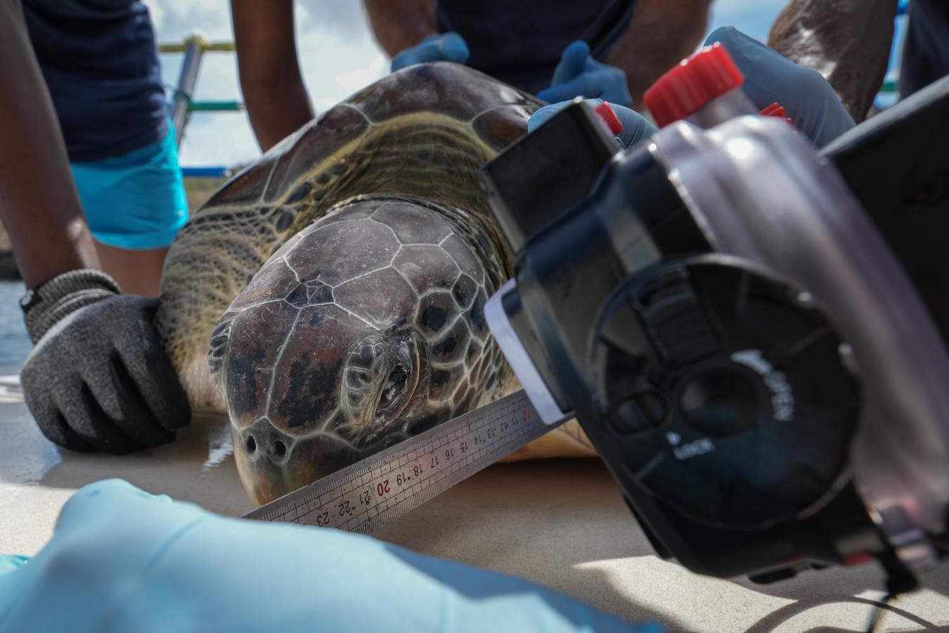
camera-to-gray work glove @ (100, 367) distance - 42.2 cm.
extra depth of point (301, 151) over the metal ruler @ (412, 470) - 18.6 cm.
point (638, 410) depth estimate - 15.9 cm.
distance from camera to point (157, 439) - 43.9 cm.
